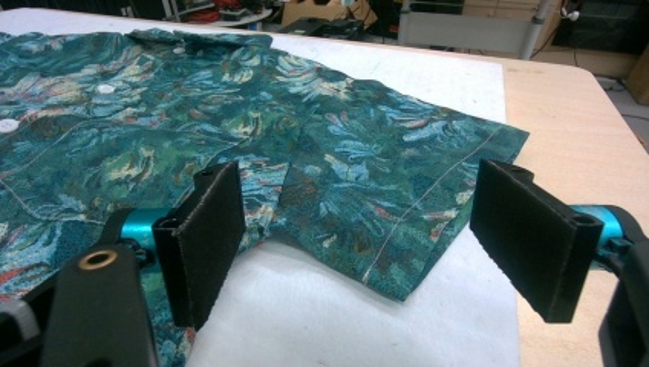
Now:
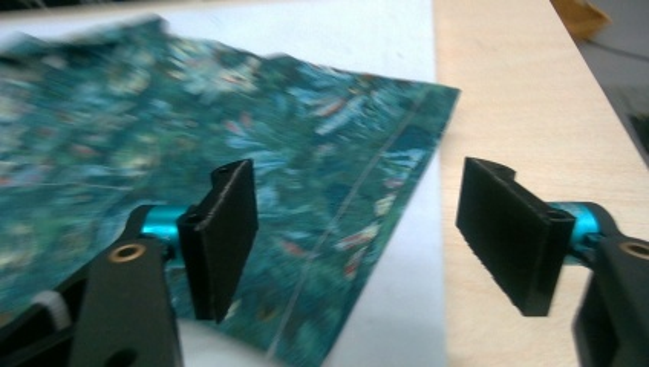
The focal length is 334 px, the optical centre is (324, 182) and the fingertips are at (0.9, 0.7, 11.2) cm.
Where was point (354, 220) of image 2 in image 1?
[435, 203]
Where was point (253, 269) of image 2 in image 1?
[348, 218]
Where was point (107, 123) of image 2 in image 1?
[215, 97]
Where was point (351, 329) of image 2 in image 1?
[432, 280]
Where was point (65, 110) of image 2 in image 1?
[179, 83]
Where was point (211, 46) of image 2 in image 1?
[313, 64]
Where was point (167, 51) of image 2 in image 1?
[275, 60]
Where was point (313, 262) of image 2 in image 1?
[399, 224]
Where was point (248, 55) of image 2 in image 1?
[344, 75]
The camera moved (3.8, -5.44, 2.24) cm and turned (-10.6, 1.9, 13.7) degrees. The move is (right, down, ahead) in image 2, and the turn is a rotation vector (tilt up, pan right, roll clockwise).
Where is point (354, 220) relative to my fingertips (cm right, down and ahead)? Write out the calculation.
Same point in image 1: (435, 203)
Lens distortion: small
Corrected for the turn = (435, 203) rotated by (10.6, -1.9, -13.7) degrees = (419, 116)
Parallax in y = 116 - 220 = -104 px
Pixels from centre = 116 - 182 = -66 px
Depth = (focal length · move down - pixels from centre · move ahead) / parallax = (334 · (-5.44) - (-66) · 2.24) / (-104) = (-1816.96 - (-147.84)) / (-104) = -1669.12 / (-104) = 16.0 cm
Right of the camera = (x - centre x) · depth / focal length = (354 - 324) · 16.0 / 334 = 1.4 cm
Down from the camera = (y - centre y) · depth / focal length = (220 - 182) · 16.0 / 334 = 1.8 cm
From the fingertips = (right, down, depth) - fingertips = (1.4, 1.8, 16.0) - (0.9, 0.7, 11.2) = (0.5, 1.1, 4.8) cm
Between the fingers? no
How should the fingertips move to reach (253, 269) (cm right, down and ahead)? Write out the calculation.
Same point in image 1: (348, 218)
Lens distortion: small
Corrected for the turn = (348, 218) rotated by (10.6, -1.9, -13.7) degrees = (337, 151)
Parallax in y = 151 - 269 = -118 px
Pixels from centre = 151 - 182 = -31 px
Depth = (focal length · move down - pixels from centre · move ahead) / parallax = (334 · (-5.44) - (-31) · 2.24) / (-118) = (-1816.96 - (-69.44)) / (-118) = -1747.52 / (-118) = 14.8 cm
Right of the camera = (x - centre x) · depth / focal length = (253 - 324) · 14.8 / 334 = -3.1 cm
Down from the camera = (y - centre y) · depth / focal length = (269 - 182) · 14.8 / 334 = 3.9 cm
From the fingertips = (right, down, depth) - fingertips = (-3.1, 3.9, 14.8) - (0.9, 0.7, 11.2) = (-4.0, 3.2, 3.6) cm
Between the fingers? no
